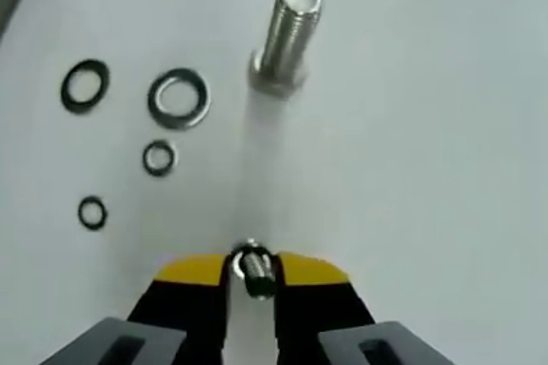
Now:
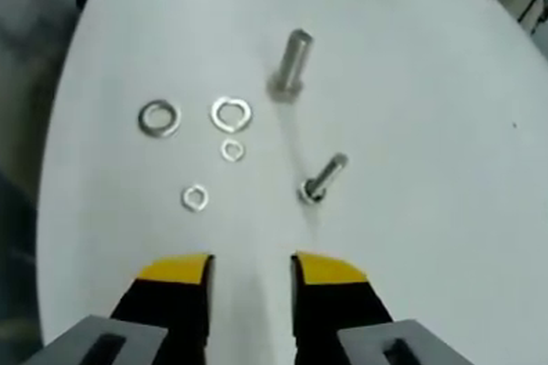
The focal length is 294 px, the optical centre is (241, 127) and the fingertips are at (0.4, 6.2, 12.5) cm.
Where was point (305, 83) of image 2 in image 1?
[308, 73]
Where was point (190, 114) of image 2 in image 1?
[125, 86]
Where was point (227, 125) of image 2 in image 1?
[170, 111]
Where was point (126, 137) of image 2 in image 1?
[46, 108]
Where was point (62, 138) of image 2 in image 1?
out of view
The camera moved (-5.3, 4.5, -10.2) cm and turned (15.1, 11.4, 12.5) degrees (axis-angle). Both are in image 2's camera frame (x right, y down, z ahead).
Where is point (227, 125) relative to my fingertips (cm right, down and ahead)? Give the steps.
Same point in image 1: (170, 111)
Lens distortion: small
With the camera's turn undone = (170, 111) rotated by (-15.1, -11.4, -12.5) degrees = (108, 215)
Disparity in x = 108 - 227 = -119 px
Pixels from centre = 108 - 241 = -133 px
Depth = (focal length · move right - pixels from centre · move ahead) / disparity = (294 · (-5.3) - (-133) · (-10.2)) / (-119) = (-1558.2 - 1356.6) / (-119) = -2914.8 / (-119) = 24.5 cm
Right of the camera = (x - centre x) · depth / focal length = (227 - 241) · 24.5 / 294 = -1.2 cm
Down from the camera = (y - centre y) · depth / focal length = (125 - 127) · 24.5 / 294 = -0.2 cm
Offset = (right, down, depth) - fingertips = (-1.2, -0.2, 24.5) - (0.4, 6.2, 12.5) = (-1.6, -6.4, 12.0) cm
Between the fingers? no
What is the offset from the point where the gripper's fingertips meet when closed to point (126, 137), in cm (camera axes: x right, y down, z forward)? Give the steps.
Same point in image 1: (46, 108)
Lens distortion: too large to triangulate
Estimated depth ≈ 22.2 cm
Right of the camera ≈ -9.2 cm
Down from the camera ≈ 0.8 cm
Offset = (right, down, depth) - fingertips = (-9.2, 0.8, 22.2) - (0.4, 6.2, 12.5) = (-9.6, -5.4, 9.7) cm
Between the fingers? no
